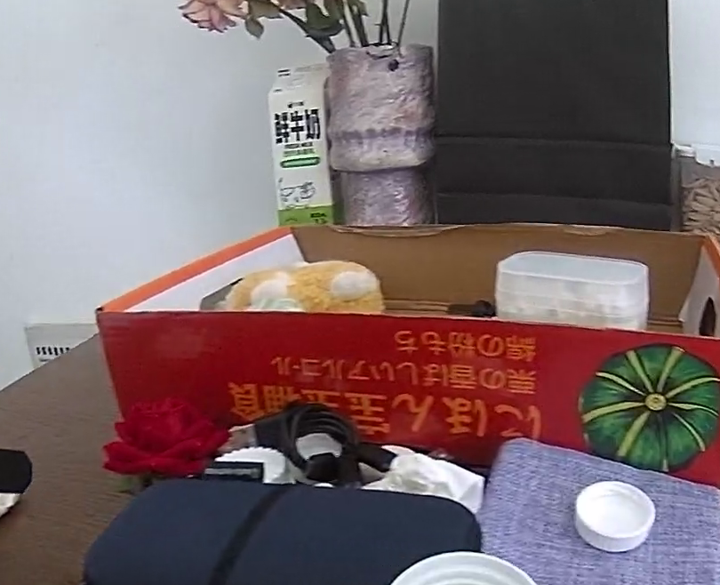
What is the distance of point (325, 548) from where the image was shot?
7.49 inches

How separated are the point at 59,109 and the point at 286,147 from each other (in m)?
0.582

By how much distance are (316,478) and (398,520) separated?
0.063 metres

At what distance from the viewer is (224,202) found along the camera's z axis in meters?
1.003

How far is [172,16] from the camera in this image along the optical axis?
96.0cm

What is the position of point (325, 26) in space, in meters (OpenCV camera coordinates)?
(-0.049, -0.314, 0.733)

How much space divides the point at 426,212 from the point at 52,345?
89.7 cm

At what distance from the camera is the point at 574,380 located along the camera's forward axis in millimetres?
250

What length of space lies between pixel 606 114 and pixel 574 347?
0.465 meters

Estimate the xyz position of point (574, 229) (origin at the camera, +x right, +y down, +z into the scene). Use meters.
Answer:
(0.148, -0.048, 0.451)

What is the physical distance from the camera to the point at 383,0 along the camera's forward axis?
0.686m

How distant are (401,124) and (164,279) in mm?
413

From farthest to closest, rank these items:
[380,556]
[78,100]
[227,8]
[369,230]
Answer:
[78,100] > [227,8] > [369,230] > [380,556]

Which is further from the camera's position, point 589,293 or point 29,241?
point 29,241

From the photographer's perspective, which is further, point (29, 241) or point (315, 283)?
point (29, 241)

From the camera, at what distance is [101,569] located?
0.663 feet

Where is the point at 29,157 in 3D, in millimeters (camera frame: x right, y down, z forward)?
(-651, -297, 1180)

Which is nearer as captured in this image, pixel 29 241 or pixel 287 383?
pixel 287 383

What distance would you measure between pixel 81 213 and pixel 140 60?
30.8cm

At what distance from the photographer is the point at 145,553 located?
0.203 meters

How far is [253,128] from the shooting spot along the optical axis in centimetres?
94.9

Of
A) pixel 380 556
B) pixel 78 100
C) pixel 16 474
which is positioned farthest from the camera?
pixel 78 100

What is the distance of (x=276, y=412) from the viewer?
315 mm
